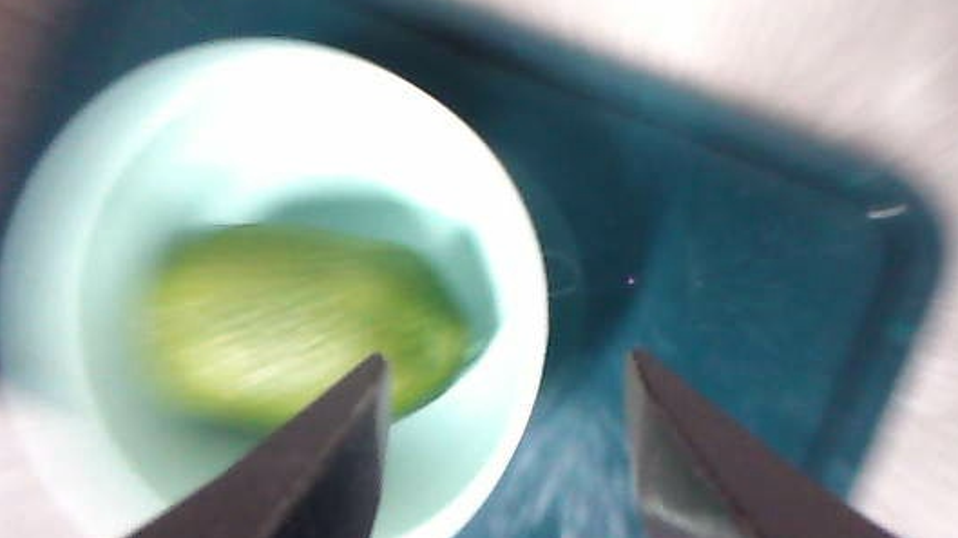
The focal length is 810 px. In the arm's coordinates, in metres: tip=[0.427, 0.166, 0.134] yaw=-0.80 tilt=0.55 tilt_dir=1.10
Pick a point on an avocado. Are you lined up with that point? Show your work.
Avocado: at (299, 326)
Where the gripper would land: (579, 348)
Error right in the picture ≈ -0.057 m
Error up in the picture ≈ 0.006 m
Picture right, in the arm's axes = (cos(yaw), sin(yaw)) = (cos(-0.80), sin(-0.80)) = (0.697, -0.717)
Picture up, in the arm's axes = (-sin(yaw), cos(yaw)) = (0.717, 0.697)
Move = error right × picture right + error up × picture up = -0.057 × (0.697, -0.717) + 0.006 × (0.717, 0.697) = (-0.035, 0.045) m
Goal = tip + move = (0.427, 0.166) + (-0.035, 0.045) = (0.392, 0.211) m
Length of the move = √((-0.035)² + 0.045²) = 0.057 m
Lined up (within 0.02 m)? 0.057 ≥ 0.02, so no
